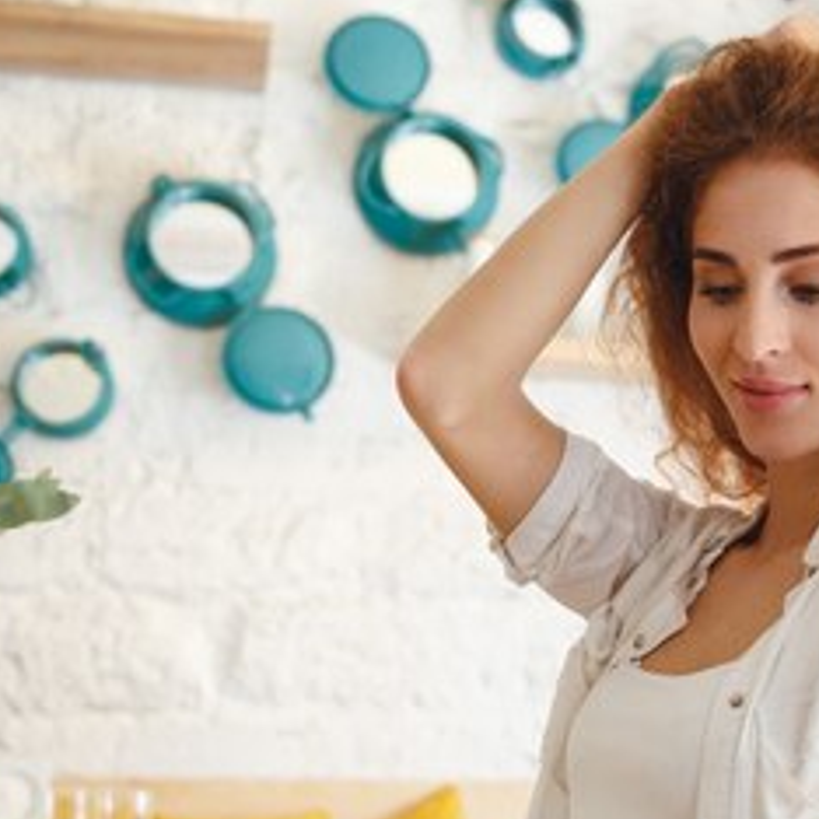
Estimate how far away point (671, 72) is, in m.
3.870
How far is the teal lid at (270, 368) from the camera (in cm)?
359.2
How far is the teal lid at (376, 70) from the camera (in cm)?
368.4
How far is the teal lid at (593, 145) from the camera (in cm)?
380.1
